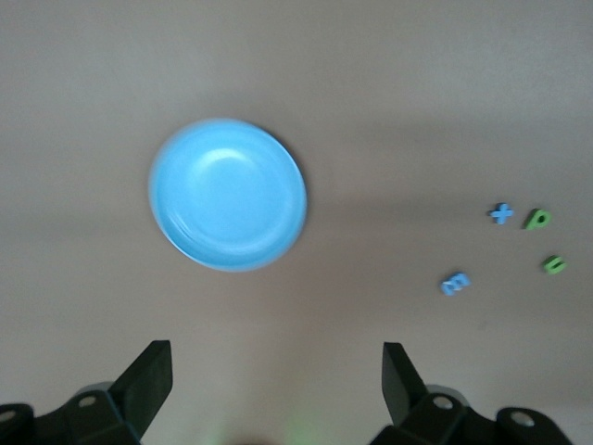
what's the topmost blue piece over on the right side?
It's a small plus sign.

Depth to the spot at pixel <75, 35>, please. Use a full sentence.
The camera's distance to the spot at pixel <75, 35> comes out to 42.4 cm.

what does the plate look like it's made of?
It looks like smooth, slightly shiny plastic.

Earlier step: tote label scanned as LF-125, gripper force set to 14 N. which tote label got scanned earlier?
LF-125

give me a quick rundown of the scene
A round blue plate sits on a plain greyish surface, left of center. A few small blue and green letter or symbol pieces are scattered on the right. Two black gripper fingers reach in from the bottom corners.

